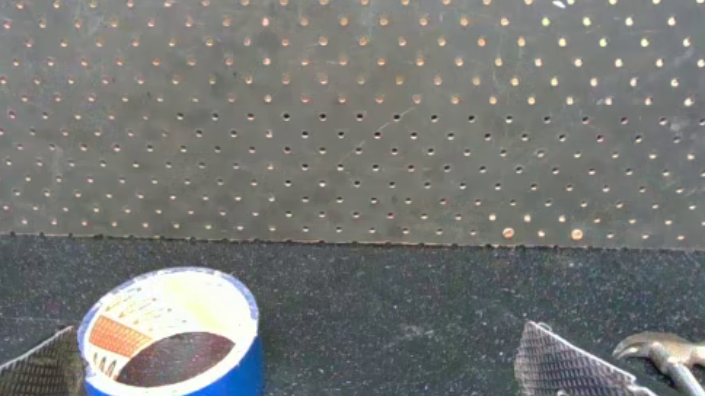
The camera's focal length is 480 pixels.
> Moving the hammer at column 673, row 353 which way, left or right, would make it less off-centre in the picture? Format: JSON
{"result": "left"}
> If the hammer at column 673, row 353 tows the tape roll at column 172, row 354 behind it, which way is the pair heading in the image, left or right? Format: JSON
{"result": "right"}
